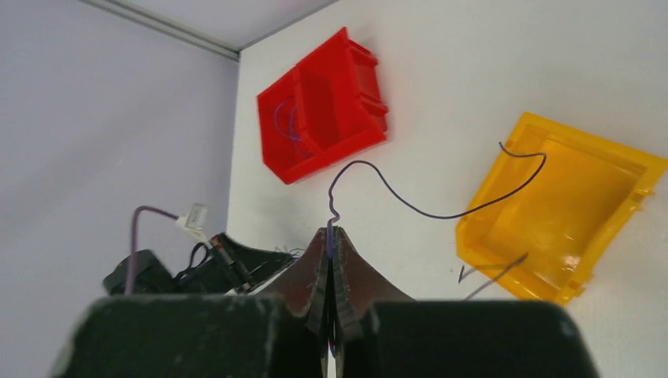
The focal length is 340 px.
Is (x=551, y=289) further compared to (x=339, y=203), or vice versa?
(x=339, y=203)

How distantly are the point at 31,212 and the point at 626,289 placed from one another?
36.33 inches

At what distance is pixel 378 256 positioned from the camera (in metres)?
0.532

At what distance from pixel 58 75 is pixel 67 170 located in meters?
0.192

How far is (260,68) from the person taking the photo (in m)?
0.817

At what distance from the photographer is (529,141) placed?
0.352 metres

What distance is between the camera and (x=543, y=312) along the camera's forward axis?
0.031 metres

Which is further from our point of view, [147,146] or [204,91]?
[204,91]

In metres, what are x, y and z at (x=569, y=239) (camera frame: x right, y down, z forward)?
(0.259, 0.056, 0.359)

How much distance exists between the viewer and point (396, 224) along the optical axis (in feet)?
1.686

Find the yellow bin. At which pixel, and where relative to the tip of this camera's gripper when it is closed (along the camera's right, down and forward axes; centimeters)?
(583, 181), offset (27.1, -2.3, 20.5)

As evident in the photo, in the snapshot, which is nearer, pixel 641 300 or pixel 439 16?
pixel 641 300

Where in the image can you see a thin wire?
(292, 138)

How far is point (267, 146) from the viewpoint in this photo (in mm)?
647

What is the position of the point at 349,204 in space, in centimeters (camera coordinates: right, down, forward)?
(3.3, 2.9, 58.1)

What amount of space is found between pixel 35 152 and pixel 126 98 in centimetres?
20.2

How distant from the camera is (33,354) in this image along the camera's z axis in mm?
643

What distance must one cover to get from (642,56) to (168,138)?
850 millimetres

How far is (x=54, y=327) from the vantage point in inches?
26.21
